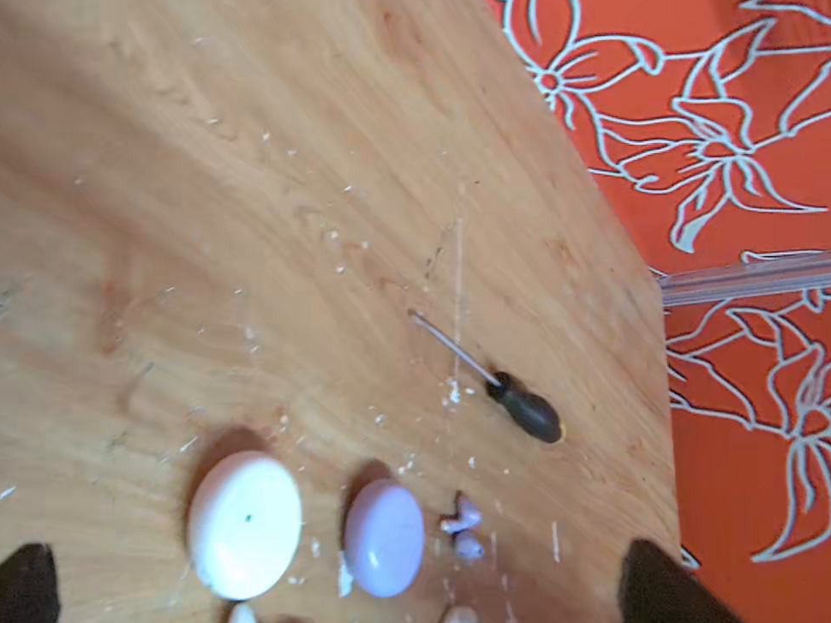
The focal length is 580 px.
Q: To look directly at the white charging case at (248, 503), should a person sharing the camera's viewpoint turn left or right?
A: Left
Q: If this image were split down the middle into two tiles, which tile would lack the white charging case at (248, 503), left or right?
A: Right
